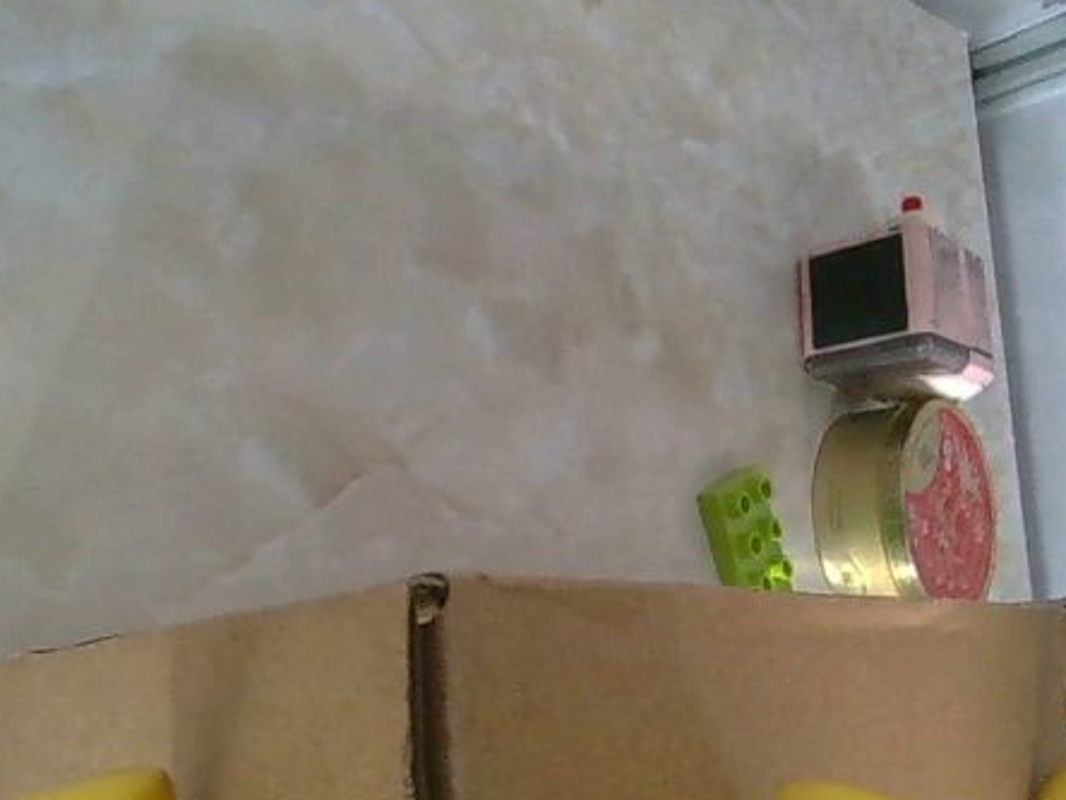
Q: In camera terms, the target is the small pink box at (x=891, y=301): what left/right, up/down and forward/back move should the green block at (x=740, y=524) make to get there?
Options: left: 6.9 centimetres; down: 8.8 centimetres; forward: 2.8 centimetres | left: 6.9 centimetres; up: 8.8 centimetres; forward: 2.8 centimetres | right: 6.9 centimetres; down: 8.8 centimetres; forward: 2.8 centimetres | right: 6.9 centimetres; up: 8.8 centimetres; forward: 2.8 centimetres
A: right: 6.9 centimetres; up: 8.8 centimetres; forward: 2.8 centimetres
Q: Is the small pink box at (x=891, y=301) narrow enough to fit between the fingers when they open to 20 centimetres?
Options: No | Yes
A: Yes
